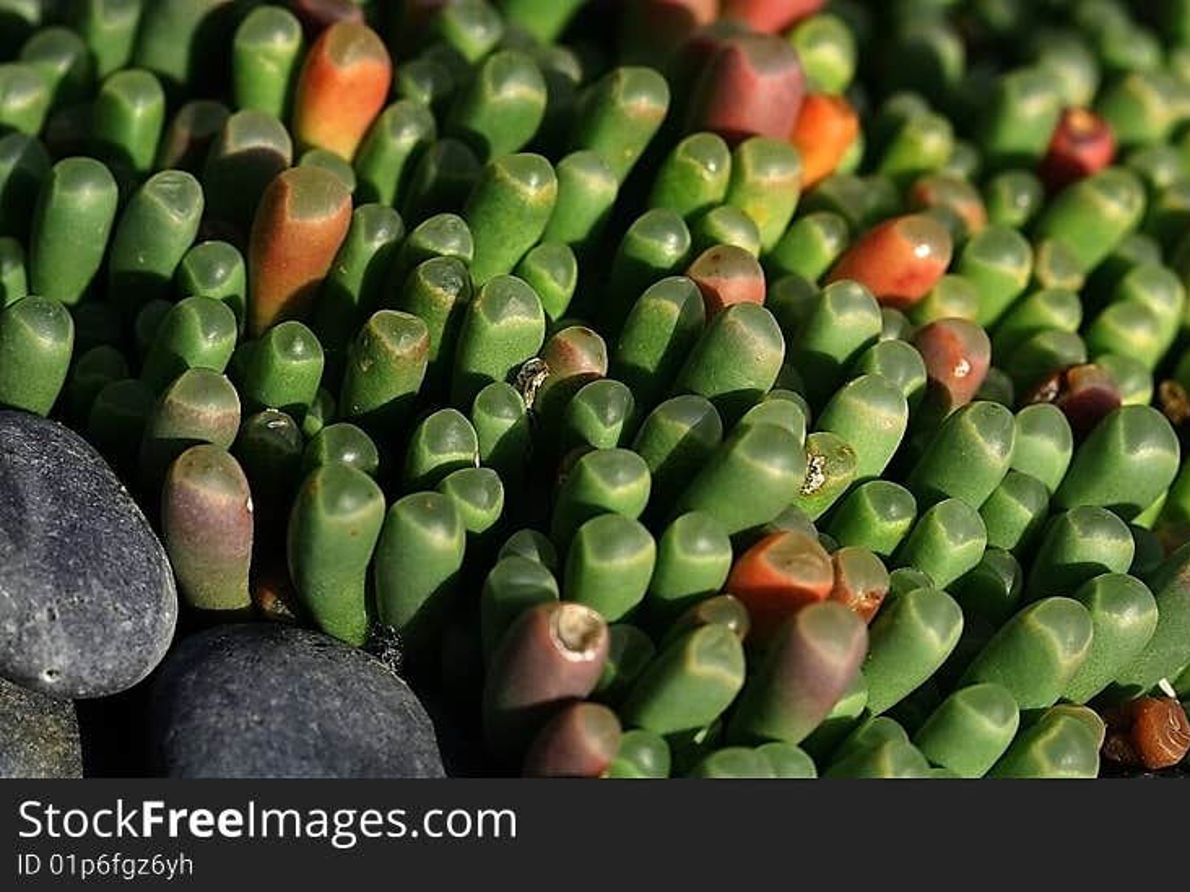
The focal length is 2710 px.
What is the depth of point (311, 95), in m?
0.322
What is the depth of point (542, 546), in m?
0.279
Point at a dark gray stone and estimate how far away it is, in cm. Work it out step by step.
Pixel: (285, 710)
Opposite edges: (155, 694), (431, 727)
Size in pixels = √((431 − 155)² + (727 − 694)²) = 278 px
Real size ≈ 2.8 cm
Depth = focal length × real size / size in pixels = 2710 × 2.8 / 278 = 27.3 cm
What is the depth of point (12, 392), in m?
0.294
